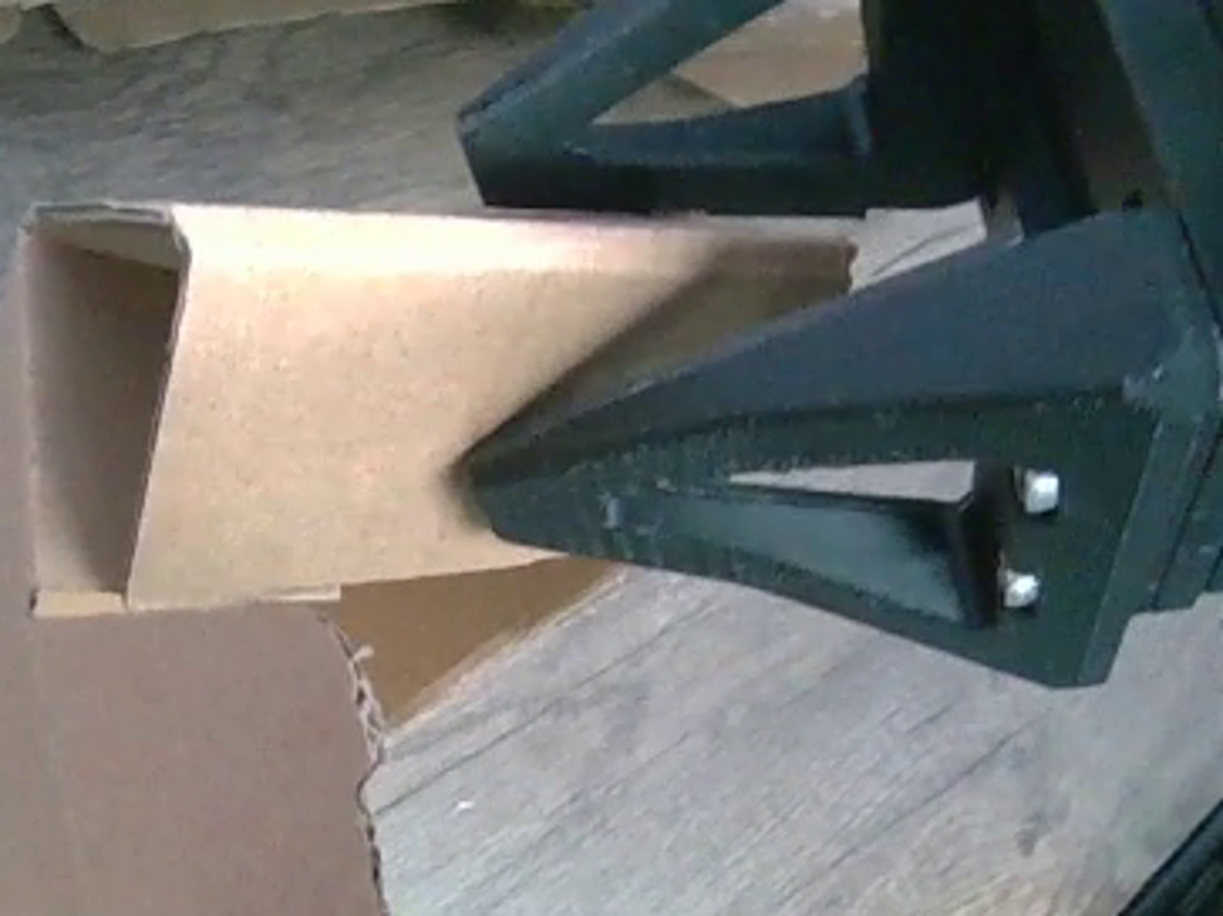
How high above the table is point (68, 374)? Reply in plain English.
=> It's 18.7 centimetres up.
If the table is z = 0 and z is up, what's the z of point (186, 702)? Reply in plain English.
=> Its height is 19.9 centimetres.
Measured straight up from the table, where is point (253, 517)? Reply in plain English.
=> Its height is 19.2 centimetres.
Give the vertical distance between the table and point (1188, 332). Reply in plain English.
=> It's 26.9 centimetres up.
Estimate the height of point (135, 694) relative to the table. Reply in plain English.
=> It's 19.3 centimetres up.
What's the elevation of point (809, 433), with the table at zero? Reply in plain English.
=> Its height is 23.5 centimetres.
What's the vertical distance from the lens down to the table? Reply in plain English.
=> The camera is at 33.1 centimetres.
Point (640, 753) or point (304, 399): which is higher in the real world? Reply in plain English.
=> Point (304, 399) is higher.
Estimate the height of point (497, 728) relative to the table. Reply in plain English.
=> It's 0.0 centimetres up.
